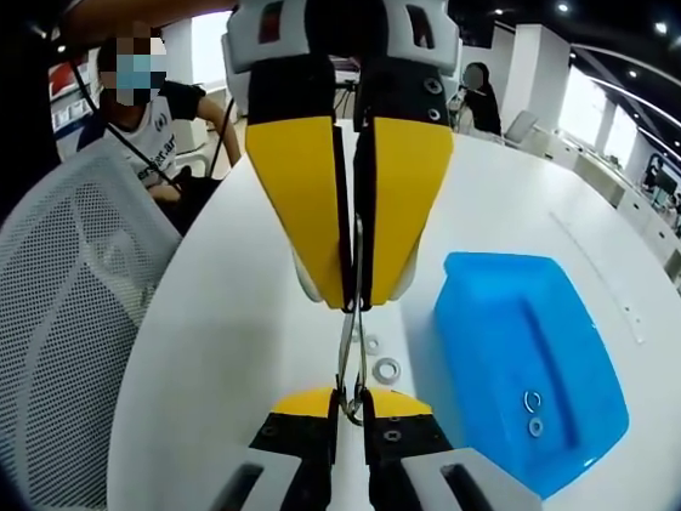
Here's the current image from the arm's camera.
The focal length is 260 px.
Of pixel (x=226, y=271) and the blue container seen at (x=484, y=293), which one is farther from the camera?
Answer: pixel (x=226, y=271)
